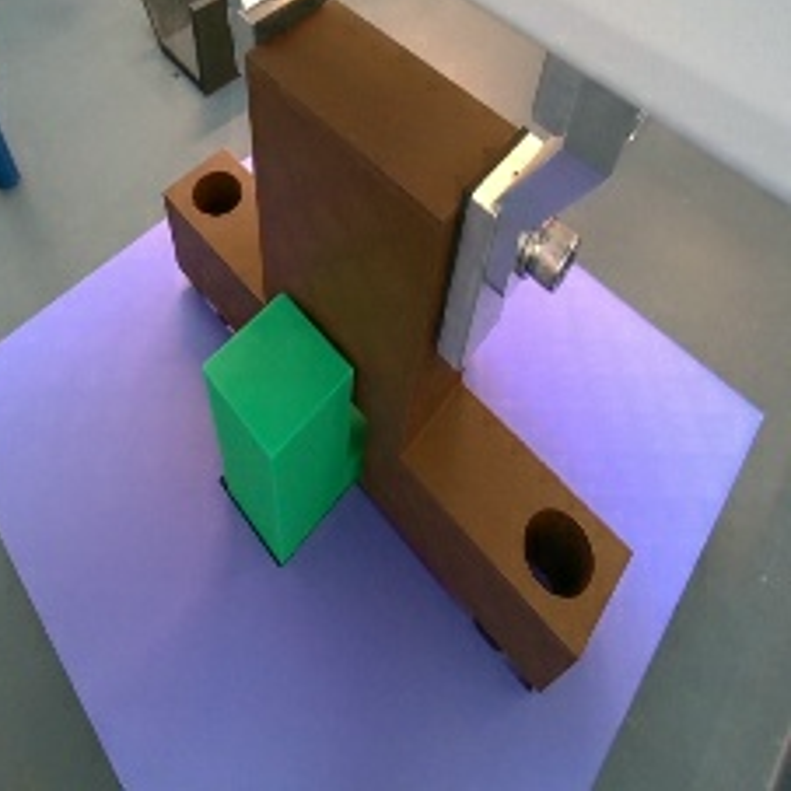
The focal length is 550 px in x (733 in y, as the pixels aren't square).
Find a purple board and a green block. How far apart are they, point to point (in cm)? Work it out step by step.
Purple board: at (92, 495), depth ≈ 19.2 cm
Green block: at (281, 404), depth ≈ 14.7 cm
Gap across the image ≈ 7.6 cm
Depth gap = 19.2 − 14.7 = 4.5 cm
Straight-line distance = √(gap across the image² + depth gap²) = √(7.6² + 4.5²) = 8.8 cm
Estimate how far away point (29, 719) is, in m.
0.207
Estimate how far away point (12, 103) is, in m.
0.384
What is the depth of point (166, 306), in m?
0.231
